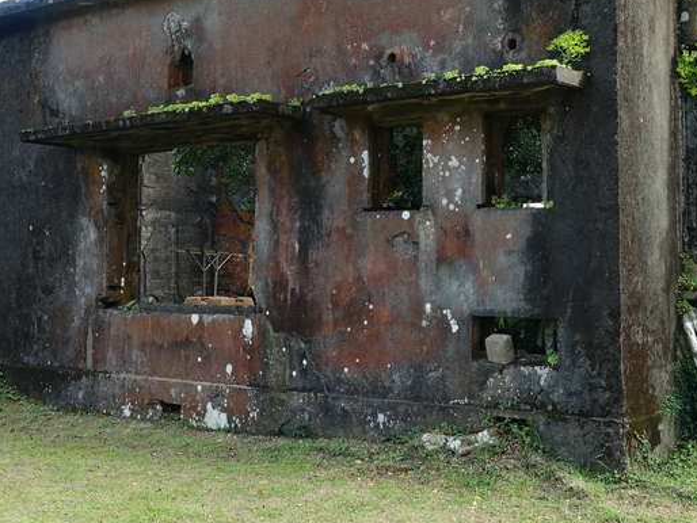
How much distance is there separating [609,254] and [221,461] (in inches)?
121

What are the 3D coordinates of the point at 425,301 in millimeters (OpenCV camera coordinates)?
(550, 284, 8115)

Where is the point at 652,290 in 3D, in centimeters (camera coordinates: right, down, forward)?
(207, 19, 772)

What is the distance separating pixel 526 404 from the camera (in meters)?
7.67

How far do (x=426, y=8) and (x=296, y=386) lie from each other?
10.1 feet

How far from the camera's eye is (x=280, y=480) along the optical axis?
7.41 metres

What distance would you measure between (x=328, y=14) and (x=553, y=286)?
285 cm

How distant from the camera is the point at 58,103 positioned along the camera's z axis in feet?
34.8

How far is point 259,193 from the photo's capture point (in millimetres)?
9071

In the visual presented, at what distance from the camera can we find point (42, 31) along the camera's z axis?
426 inches

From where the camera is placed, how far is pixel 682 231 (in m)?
8.20

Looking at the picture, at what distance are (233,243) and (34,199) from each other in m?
7.70

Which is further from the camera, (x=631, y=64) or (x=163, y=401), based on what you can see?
(x=163, y=401)

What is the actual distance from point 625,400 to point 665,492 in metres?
0.62

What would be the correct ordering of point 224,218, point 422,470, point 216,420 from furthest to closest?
point 224,218
point 216,420
point 422,470

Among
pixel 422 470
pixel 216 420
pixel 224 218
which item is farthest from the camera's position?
pixel 224 218

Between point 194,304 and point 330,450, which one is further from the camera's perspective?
point 194,304

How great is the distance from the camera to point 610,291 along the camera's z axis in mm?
7328

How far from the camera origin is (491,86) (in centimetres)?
742

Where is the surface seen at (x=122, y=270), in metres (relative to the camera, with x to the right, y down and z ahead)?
(-2.09, 0.08, 10.23)

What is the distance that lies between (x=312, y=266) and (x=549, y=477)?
2.53 metres

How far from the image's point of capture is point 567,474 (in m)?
7.17
